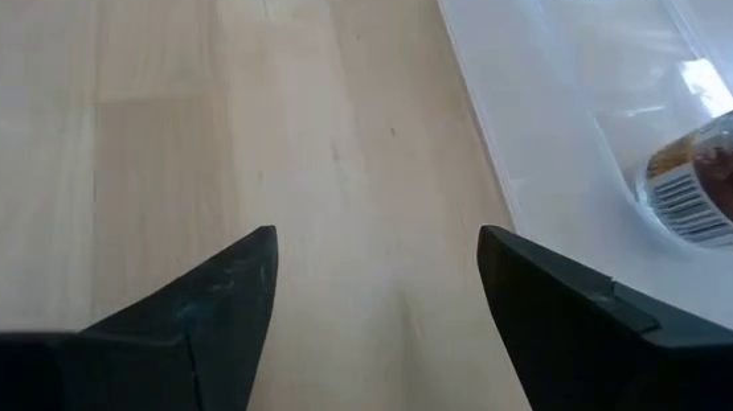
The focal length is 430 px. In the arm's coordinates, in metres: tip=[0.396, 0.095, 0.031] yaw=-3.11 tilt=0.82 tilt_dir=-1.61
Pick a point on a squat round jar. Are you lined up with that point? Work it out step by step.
Squat round jar: pixel (709, 186)
Going straight down, the gripper lands at: (362, 281)
Error right in the picture ~ 0.107 m
Error up in the picture ~ 0.025 m
Picture right, in the arm's axes = (cos(yaw), sin(yaw)) = (cos(-3.11), sin(-3.11)) = (-1.000, -0.032)
Picture up, in the arm's axes = (-sin(yaw), cos(yaw)) = (0.032, -1.000)
Move = error right * picture right + error up * picture up = 0.107 * (-1.000, -0.032) + 0.025 * (0.032, -1.000) = (-0.106, -0.028) m
Goal = tip + move = (0.396, 0.095) + (-0.106, -0.028) = (0.290, 0.067) m
Length of the move = sqrt((-0.106)**2 + (-0.028)**2) = 0.110 m
Lined up (within 0.02 m)? 0.110 >= 0.02, so no
